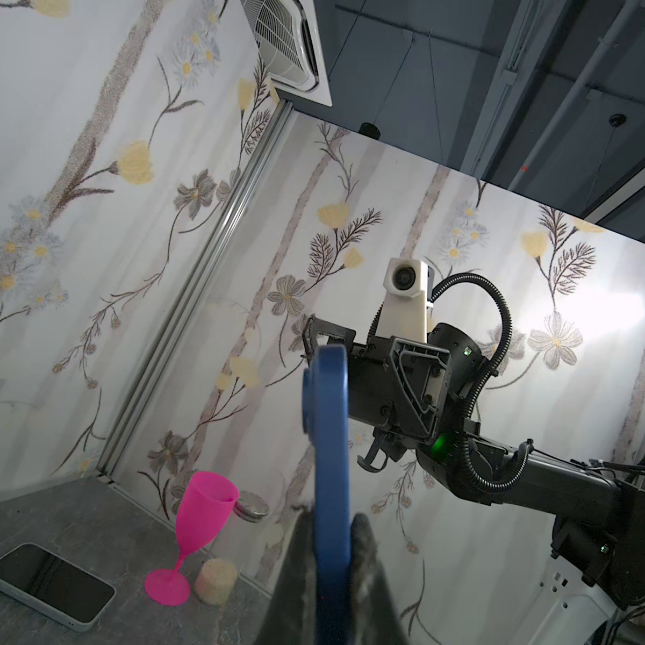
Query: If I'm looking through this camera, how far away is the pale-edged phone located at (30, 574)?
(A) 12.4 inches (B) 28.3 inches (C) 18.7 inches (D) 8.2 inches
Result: (C) 18.7 inches
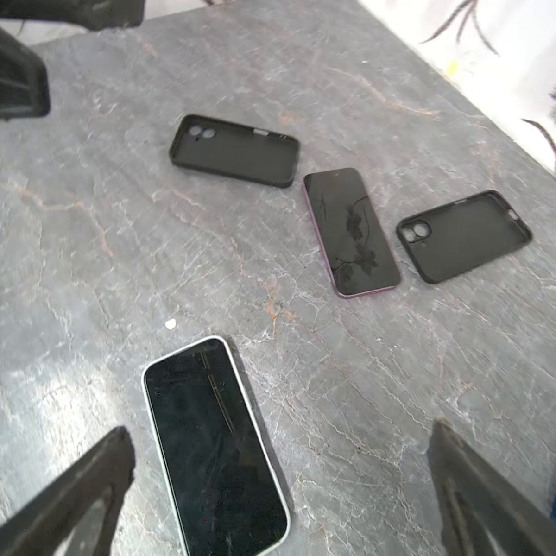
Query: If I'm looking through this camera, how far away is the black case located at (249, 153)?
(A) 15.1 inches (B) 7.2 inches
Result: (A) 15.1 inches
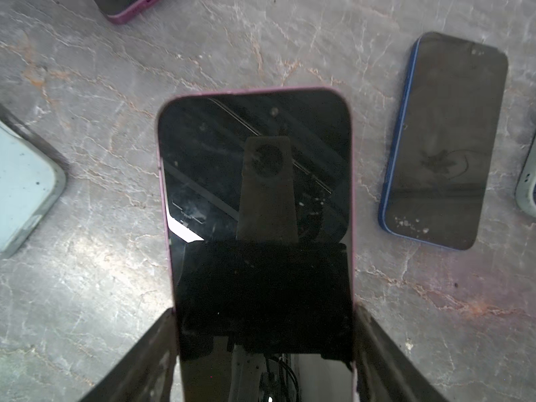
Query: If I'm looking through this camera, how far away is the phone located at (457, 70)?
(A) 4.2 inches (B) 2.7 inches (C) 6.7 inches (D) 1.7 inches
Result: (C) 6.7 inches
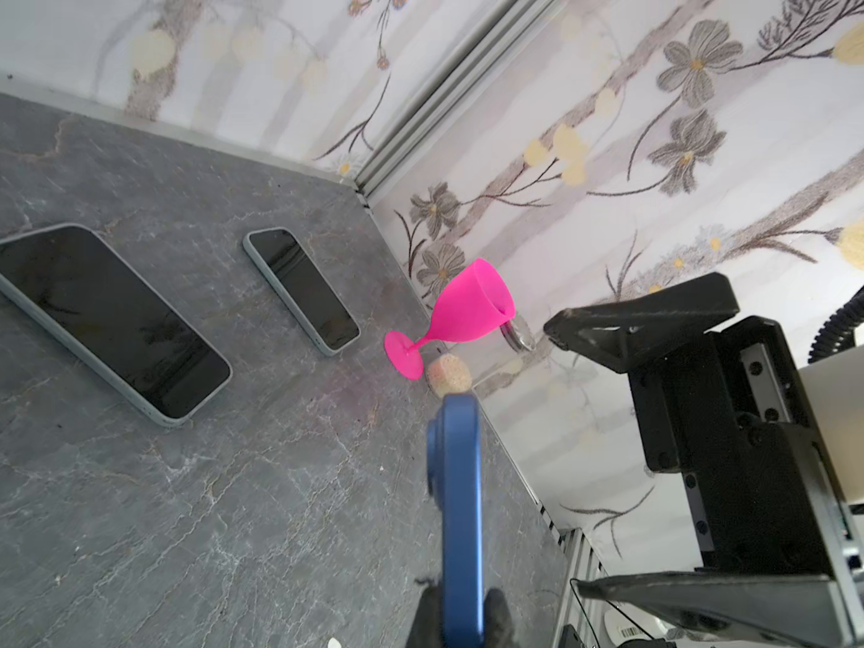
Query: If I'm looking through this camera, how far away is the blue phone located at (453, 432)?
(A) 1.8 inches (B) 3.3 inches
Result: (B) 3.3 inches
